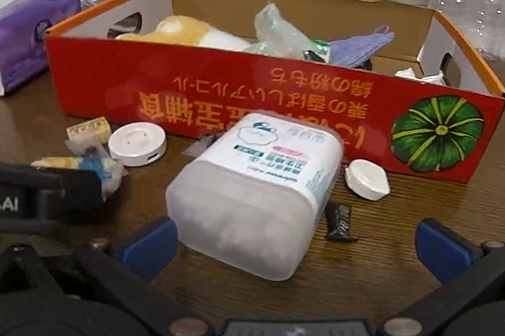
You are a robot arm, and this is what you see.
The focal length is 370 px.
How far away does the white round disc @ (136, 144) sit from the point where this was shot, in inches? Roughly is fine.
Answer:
9 in from the camera.
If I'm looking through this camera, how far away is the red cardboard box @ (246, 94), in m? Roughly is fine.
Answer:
Roughly 0.23 m from the viewpoint.
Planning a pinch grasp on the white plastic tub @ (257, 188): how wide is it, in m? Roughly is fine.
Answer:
Something like 0.07 m.
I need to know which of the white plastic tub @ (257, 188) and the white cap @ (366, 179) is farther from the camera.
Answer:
The white cap, it's more distant.
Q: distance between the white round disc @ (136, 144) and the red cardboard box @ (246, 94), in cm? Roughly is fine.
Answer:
The distance is about 8 cm.
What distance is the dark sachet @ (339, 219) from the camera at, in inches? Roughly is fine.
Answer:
I'd estimate 8 in.
